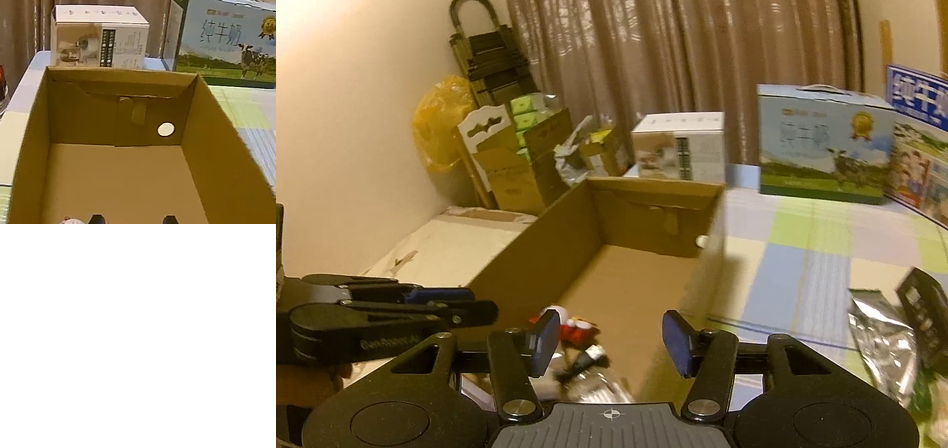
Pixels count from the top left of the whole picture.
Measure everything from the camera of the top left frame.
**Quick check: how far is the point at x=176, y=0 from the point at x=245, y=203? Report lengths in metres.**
That's roughly 0.501 metres.

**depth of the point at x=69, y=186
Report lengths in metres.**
0.396 metres.

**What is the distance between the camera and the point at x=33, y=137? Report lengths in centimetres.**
It's 31.7 centimetres away.

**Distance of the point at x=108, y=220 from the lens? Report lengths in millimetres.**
I'd say 356 millimetres.

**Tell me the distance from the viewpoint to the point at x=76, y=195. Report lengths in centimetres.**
38.4 centimetres, roughly.

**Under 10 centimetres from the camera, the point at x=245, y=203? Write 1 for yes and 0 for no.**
0

